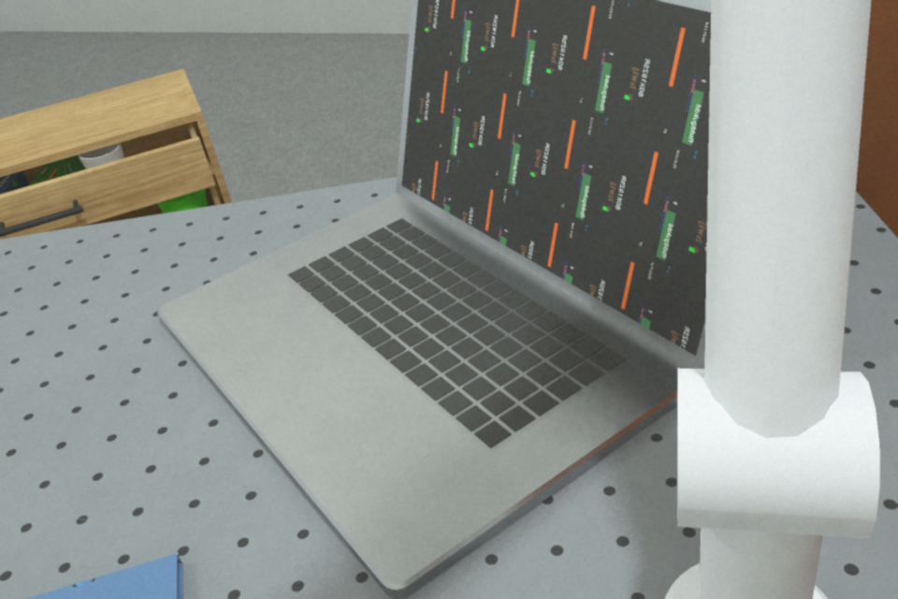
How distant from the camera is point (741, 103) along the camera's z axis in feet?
0.849

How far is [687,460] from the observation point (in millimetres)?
298

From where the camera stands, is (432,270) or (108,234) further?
(108,234)

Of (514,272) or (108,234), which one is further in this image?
(108,234)

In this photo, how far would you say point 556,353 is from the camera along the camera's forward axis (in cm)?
57.8

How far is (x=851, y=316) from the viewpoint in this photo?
0.582 metres

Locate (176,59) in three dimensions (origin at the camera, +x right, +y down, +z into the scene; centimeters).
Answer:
(-99.5, -87.6, 320.6)

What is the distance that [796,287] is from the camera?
271 millimetres

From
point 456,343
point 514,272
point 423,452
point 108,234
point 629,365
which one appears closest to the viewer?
point 423,452

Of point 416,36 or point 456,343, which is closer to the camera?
point 456,343

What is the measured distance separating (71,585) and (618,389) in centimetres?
33.3

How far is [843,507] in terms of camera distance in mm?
289

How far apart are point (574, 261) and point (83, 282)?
433 millimetres

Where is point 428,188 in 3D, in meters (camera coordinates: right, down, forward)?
(-0.017, -0.094, 0.743)

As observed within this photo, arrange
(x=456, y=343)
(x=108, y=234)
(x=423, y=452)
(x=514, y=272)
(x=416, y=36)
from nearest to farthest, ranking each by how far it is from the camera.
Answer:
(x=423, y=452) < (x=456, y=343) < (x=514, y=272) < (x=416, y=36) < (x=108, y=234)

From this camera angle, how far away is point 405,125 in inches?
29.77

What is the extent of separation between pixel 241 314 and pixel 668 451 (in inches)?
13.14

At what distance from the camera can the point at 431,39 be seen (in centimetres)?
70.4

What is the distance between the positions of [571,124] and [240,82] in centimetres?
251.9

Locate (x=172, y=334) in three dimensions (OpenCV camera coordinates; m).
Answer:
(-0.211, 0.027, 0.671)

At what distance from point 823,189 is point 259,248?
0.577 metres

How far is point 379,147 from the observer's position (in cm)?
236.5
